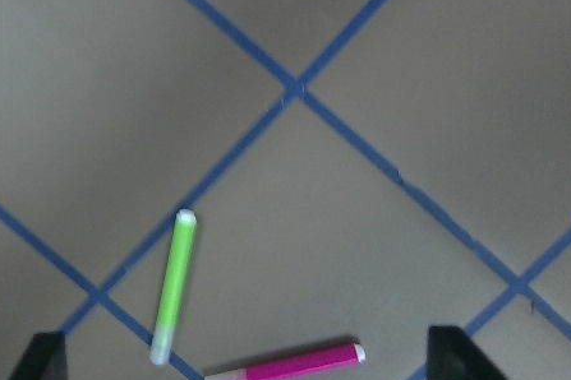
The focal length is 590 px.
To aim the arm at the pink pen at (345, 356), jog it 105 millimetres to the right and 159 millimetres down.
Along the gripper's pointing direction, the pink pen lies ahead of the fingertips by 302 millimetres.
